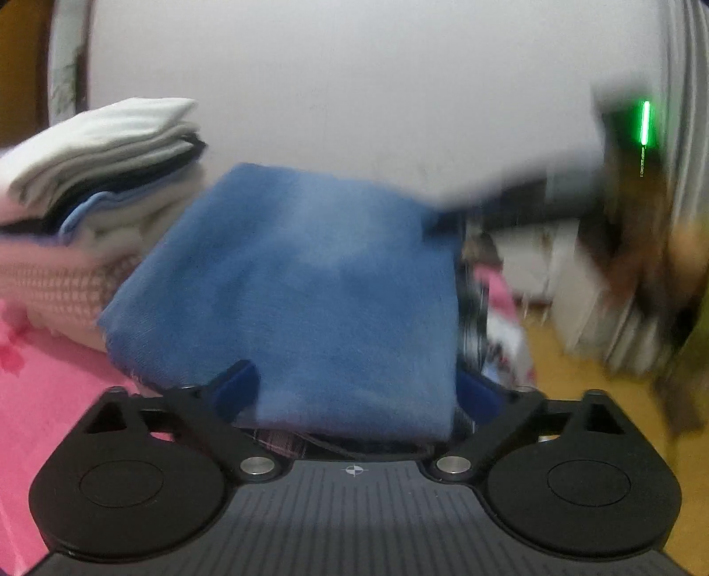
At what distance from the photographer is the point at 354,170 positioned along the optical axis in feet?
3.696

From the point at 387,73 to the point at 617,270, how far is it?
104.0 centimetres

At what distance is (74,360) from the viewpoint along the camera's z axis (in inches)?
9.77

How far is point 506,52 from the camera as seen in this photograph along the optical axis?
813 millimetres

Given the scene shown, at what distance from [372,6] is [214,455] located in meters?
1.247

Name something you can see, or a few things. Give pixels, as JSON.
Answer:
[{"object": "folded blue denim garment", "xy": [301, 288]}]

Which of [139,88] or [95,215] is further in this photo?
[139,88]

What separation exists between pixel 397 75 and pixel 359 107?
0.174 metres

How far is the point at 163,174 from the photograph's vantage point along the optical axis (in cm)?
26.9

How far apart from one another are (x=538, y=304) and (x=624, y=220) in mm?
1260

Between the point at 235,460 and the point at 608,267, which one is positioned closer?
the point at 235,460

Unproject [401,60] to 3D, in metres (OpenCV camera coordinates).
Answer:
(0.155, -0.766, 0.901)

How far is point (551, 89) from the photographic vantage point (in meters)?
0.838

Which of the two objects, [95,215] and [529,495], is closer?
[529,495]

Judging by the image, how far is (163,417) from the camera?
8.0 cm

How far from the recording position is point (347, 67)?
942 mm

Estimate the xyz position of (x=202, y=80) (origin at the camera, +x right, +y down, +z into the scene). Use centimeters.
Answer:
(-60.8, -84.2, 102.9)

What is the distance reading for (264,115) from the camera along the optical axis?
42.34 inches
